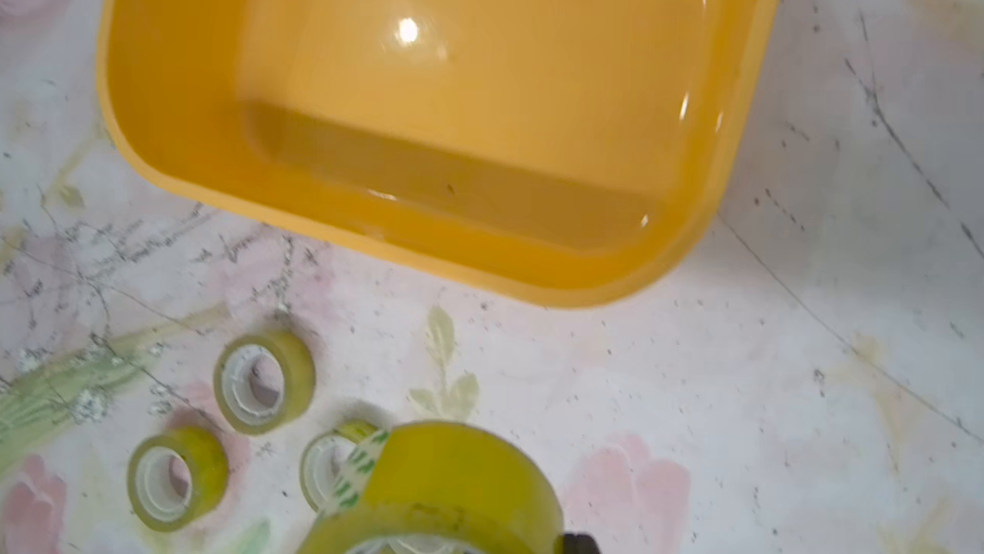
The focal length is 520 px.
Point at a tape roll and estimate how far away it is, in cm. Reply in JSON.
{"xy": [263, 371], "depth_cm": 26.8}
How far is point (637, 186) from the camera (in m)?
0.221
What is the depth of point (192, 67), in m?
0.239
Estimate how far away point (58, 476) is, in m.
0.300
